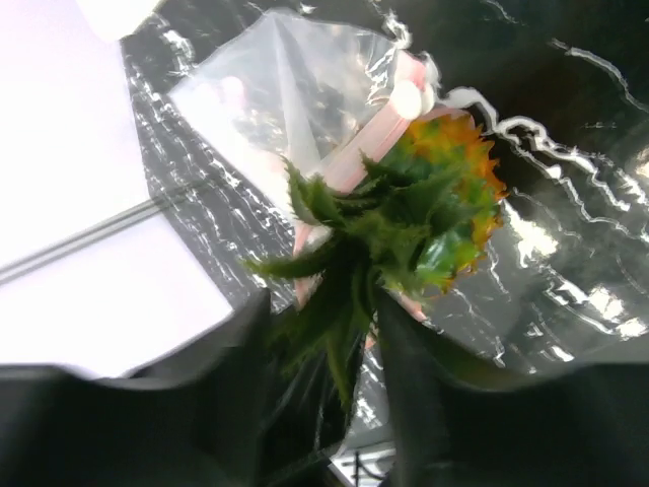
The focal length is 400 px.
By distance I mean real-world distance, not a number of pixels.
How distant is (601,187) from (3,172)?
84.7cm

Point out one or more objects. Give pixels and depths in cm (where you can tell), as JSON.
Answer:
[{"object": "leaves", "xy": [336, 260], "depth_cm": 15.9}, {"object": "orange pineapple", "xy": [451, 189]}]

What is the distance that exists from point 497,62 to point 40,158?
2.546 ft

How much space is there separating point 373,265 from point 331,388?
5.5 cm

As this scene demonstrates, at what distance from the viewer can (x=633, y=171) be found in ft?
0.638

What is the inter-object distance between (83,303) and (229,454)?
0.913 m

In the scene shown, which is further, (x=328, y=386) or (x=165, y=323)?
(x=165, y=323)

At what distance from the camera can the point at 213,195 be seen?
639mm

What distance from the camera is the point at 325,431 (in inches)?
6.61

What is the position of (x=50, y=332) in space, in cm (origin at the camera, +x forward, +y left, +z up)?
(80.0, 56.7, -17.2)

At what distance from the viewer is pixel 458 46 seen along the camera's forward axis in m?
0.229

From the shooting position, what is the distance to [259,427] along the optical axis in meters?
0.120

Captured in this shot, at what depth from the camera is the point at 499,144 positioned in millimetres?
240

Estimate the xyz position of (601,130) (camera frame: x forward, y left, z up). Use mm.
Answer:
(196, -136, 59)

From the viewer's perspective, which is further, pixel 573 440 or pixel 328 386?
pixel 328 386

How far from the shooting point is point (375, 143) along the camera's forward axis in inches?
6.73

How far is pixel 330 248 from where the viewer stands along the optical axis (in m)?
0.154

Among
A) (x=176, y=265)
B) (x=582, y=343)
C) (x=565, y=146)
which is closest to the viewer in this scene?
(x=565, y=146)
